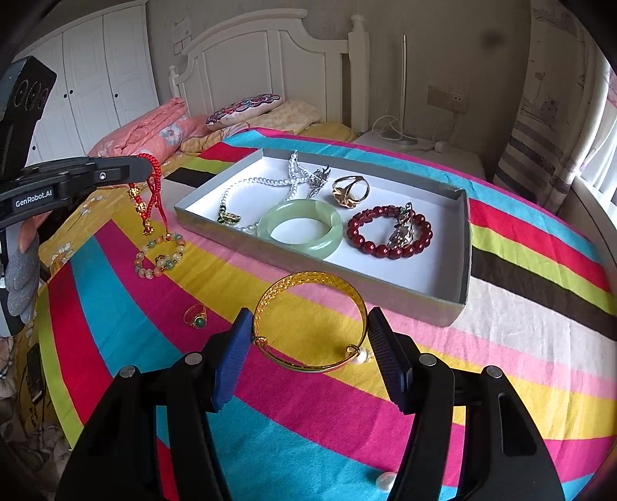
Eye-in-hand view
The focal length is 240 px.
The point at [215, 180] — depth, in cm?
27 centimetres
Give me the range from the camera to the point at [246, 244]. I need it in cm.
20 centimetres
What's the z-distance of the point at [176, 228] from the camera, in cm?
25 centimetres
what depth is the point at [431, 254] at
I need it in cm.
20 centimetres
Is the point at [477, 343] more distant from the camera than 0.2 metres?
no
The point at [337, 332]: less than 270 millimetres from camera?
yes
